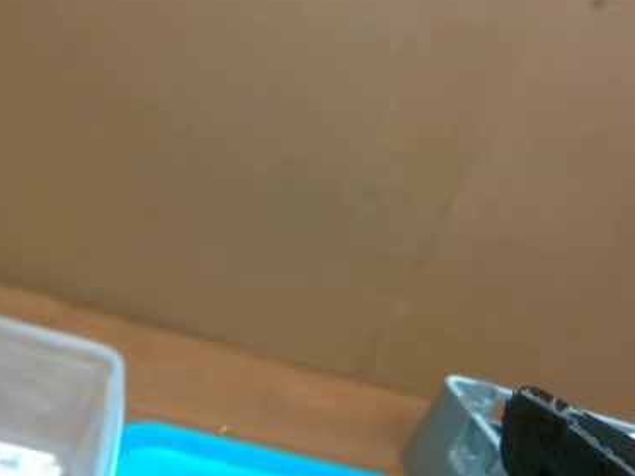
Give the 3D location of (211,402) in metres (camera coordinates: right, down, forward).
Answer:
(-0.109, 0.168, 0.564)

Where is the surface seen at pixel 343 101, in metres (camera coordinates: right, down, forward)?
(0.027, -0.151, 0.612)

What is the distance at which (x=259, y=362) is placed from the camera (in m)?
0.682

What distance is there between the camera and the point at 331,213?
0.658 meters

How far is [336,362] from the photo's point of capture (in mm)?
736

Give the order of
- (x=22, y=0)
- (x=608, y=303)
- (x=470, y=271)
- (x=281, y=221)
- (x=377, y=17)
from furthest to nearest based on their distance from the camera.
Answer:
1. (x=608, y=303)
2. (x=470, y=271)
3. (x=281, y=221)
4. (x=377, y=17)
5. (x=22, y=0)

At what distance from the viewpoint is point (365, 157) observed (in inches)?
25.27

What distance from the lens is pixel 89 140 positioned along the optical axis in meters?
0.566

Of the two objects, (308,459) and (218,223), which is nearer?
(308,459)

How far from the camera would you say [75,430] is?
0.401 m

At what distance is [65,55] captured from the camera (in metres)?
0.531

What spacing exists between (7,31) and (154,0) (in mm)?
152

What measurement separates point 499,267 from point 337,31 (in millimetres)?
361

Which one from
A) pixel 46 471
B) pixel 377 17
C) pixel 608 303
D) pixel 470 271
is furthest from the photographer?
pixel 608 303

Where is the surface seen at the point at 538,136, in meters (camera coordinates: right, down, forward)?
(0.255, -0.119, 0.680)

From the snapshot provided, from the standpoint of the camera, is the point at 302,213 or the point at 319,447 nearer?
the point at 319,447

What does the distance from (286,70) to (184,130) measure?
127mm

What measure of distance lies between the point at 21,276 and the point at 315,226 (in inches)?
13.74

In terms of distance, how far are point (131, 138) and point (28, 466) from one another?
33.7 cm

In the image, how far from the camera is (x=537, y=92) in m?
0.660

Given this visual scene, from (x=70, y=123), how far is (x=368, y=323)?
0.433 metres

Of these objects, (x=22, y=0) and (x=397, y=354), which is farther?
(x=397, y=354)

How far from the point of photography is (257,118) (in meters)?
0.598
